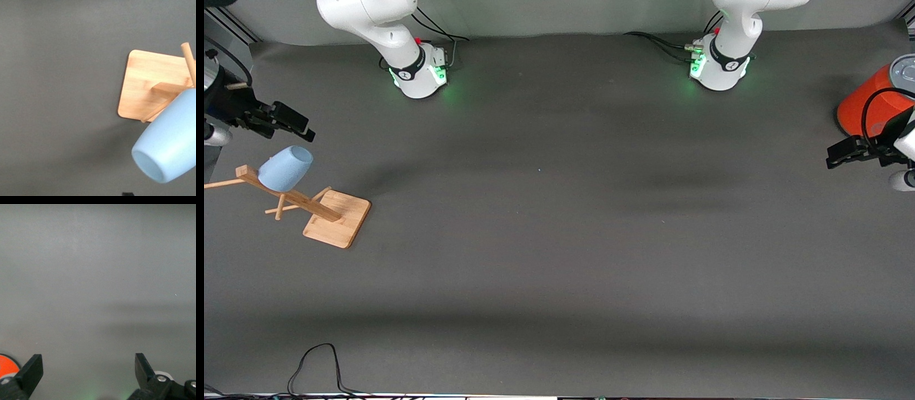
Which sits closer to the camera, the spot at pixel x=59, y=195 or the cup near x=183, y=135, in this frame?
The cup near x=183, y=135 sits closer.

What's the camera depth reading for the spot at pixel x=92, y=189? Measure in inches. A rough figure will do.
About 24 inches from the camera.

Estimate the camera's range to the spot at pixel x=106, y=48. Measure in inches. A rough figure will do.
Depth: 23 inches.

Tell me how far into the scene the spot at pixel x=144, y=57 sits, measured from the camera. Measure in inches. A rough figure will do.
I'd say 23 inches.

What's the camera's distance to the spot at pixel x=68, y=25? Measure in inches. A rough figure will do.
The camera is 22 inches from the spot at pixel x=68, y=25.

How far away from the viewer does the spot at pixel x=38, y=31 sit? Measure in inches. A rough figure will do.
That's 22 inches.

